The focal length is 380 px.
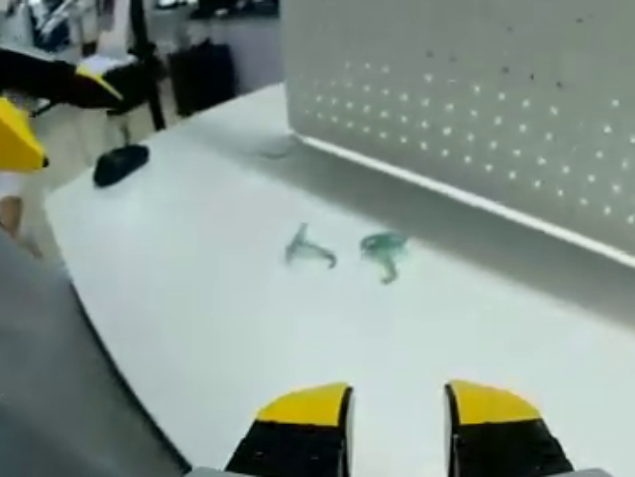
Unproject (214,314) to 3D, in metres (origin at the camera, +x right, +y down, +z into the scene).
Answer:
(-0.086, 0.062, 0.298)

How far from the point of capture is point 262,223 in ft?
1.262

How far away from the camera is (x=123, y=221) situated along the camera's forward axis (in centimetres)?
41.2

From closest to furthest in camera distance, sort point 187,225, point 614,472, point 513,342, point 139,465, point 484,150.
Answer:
point 614,472, point 139,465, point 513,342, point 484,150, point 187,225

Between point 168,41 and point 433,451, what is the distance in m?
5.159

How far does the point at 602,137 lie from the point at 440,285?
0.192 meters

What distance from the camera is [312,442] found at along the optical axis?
7.6 centimetres

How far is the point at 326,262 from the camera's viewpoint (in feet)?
1.088

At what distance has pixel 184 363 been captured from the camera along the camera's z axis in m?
0.262

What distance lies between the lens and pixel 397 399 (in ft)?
0.740

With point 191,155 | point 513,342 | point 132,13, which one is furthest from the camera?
point 132,13

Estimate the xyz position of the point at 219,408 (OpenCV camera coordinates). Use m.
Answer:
(-0.071, 0.114, 0.232)

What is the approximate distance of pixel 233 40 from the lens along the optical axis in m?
2.320

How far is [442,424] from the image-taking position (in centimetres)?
20.6

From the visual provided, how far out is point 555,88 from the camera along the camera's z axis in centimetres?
25.0

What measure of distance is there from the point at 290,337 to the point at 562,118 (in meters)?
0.288

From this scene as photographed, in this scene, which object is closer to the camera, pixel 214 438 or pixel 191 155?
pixel 214 438

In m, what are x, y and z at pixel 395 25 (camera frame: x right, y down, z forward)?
(0.070, -0.210, 0.325)

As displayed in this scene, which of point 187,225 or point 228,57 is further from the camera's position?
point 228,57

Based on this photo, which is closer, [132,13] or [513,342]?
[513,342]

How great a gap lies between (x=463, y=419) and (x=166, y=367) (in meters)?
0.239

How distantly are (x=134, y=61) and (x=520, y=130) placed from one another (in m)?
0.764

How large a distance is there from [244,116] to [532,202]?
0.484 meters
